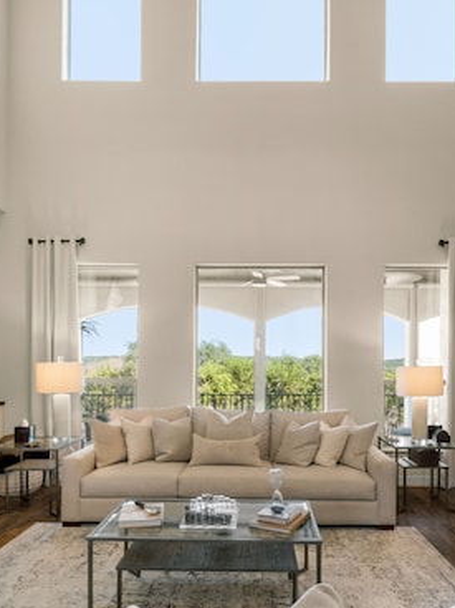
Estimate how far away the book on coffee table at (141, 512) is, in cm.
282.2
